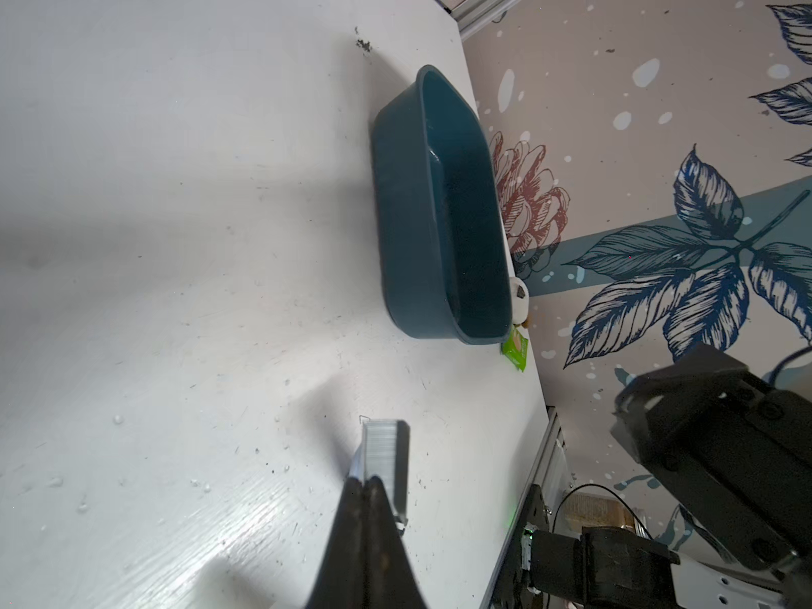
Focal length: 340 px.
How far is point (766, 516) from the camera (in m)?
0.151
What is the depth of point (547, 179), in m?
0.614
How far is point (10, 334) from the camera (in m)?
0.129
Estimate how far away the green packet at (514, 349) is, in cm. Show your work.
Actual size ≈ 5.4 cm
Edge pixels: (513, 363), (516, 326)
Apparent size = √((516 - 513)² + (363 - 326)²) = 37 px
Depth = focal length · actual size / apparent size = 340 · 5.4 / 37 = 49.6 cm
